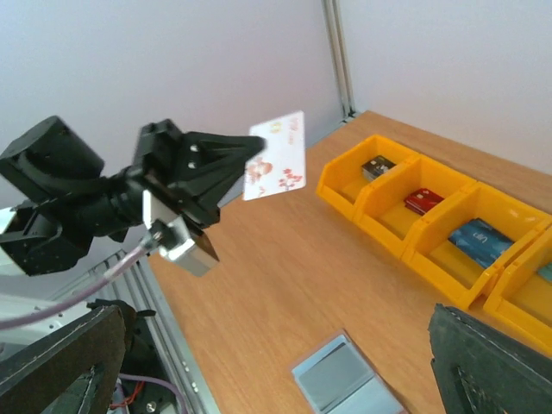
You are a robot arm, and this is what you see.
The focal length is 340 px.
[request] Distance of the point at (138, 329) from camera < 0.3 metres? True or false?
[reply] False.
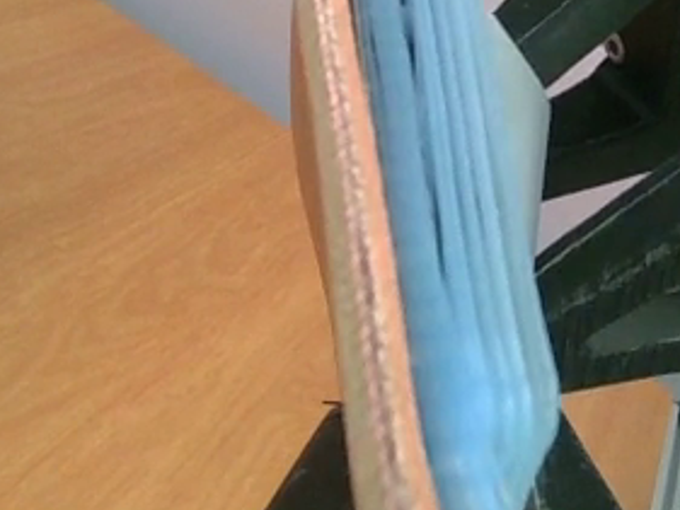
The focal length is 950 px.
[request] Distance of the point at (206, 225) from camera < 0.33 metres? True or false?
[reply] False.
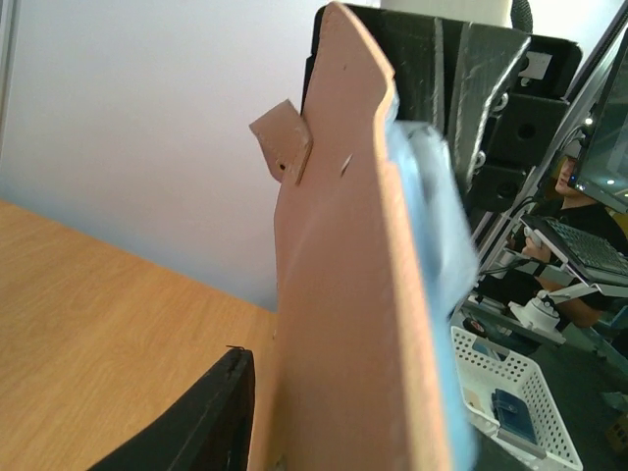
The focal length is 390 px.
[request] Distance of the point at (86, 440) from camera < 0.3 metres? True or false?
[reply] False.
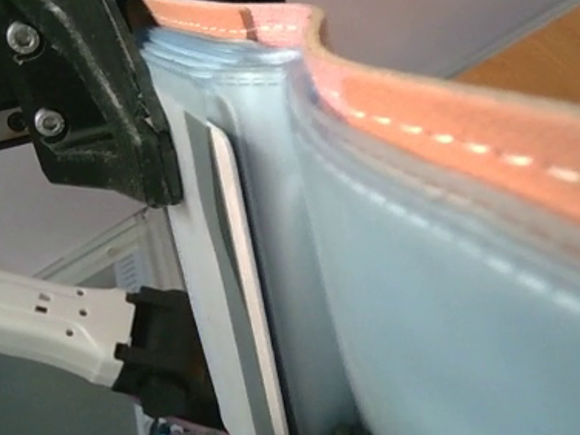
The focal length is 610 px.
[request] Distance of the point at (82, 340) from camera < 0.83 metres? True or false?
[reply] True.
